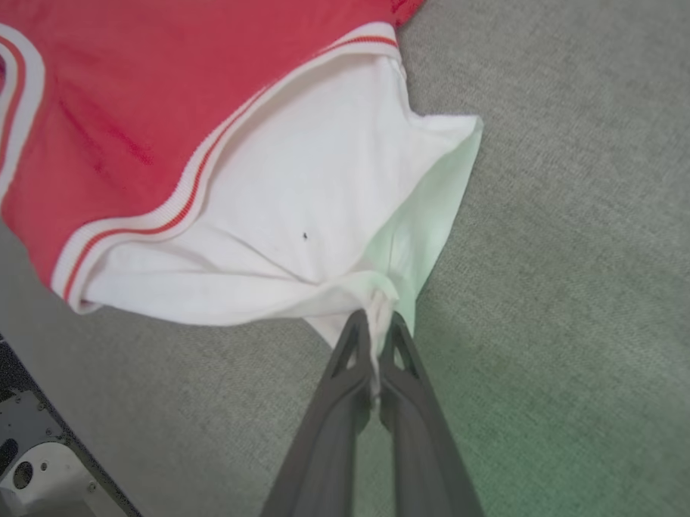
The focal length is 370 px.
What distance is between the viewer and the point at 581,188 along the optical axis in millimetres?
126

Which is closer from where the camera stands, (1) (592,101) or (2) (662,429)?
(2) (662,429)

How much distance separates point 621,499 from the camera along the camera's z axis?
0.336 ft

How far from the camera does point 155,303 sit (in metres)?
0.129

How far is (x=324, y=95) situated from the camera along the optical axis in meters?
0.140

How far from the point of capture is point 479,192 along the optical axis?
133mm

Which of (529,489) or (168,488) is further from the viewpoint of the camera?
(168,488)

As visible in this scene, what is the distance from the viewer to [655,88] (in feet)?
0.429

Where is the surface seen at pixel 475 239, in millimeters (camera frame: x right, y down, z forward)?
(46, -6, 129)

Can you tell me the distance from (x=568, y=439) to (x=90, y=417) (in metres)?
0.178

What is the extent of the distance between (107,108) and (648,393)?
0.732 ft

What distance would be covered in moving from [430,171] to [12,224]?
0.162m

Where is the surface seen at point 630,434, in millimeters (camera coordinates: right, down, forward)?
(87, 54, 106)

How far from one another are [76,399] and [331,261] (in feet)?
0.418

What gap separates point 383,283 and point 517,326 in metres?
0.049

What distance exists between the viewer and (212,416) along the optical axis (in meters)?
0.139

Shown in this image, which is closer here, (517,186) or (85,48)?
(517,186)

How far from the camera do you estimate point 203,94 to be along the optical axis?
0.496 ft

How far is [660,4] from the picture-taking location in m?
0.141

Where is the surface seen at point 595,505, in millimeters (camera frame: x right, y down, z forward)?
(74, 73, 103)

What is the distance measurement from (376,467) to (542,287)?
0.081 metres
